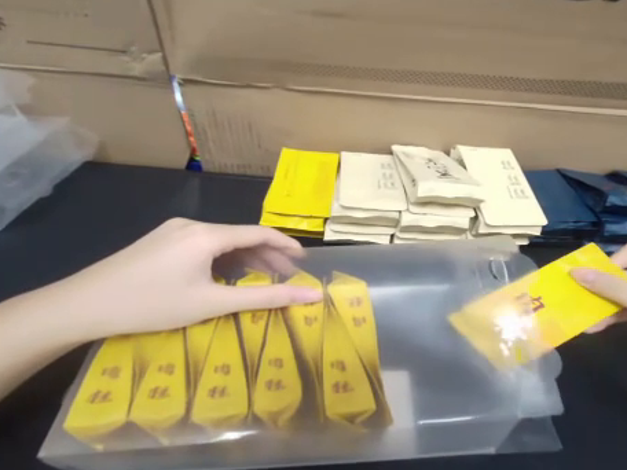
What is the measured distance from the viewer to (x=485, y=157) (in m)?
0.384

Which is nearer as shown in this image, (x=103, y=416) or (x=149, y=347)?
(x=103, y=416)

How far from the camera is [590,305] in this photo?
252 millimetres

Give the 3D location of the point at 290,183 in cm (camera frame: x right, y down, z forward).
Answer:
(-1.8, -6.2, 40.2)

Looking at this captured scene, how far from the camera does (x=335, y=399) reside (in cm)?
20.9

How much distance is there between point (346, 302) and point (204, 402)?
98mm

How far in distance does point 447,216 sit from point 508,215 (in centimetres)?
5.4

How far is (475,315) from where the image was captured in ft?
0.856

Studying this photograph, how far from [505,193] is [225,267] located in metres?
0.240

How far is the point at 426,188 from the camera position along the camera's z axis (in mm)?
321

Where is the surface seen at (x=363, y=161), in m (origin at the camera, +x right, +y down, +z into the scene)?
(0.050, -0.093, 0.413)

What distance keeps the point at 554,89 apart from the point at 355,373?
0.343 m

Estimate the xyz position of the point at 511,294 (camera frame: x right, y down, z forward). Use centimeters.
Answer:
(12.7, 5.1, 25.8)

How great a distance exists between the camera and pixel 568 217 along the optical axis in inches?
13.78

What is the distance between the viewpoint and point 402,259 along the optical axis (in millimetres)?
274

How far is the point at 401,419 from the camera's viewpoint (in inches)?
9.79

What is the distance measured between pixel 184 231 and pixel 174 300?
0.049 meters

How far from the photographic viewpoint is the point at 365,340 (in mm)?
239

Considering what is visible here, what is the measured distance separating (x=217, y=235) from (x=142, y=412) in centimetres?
11.7
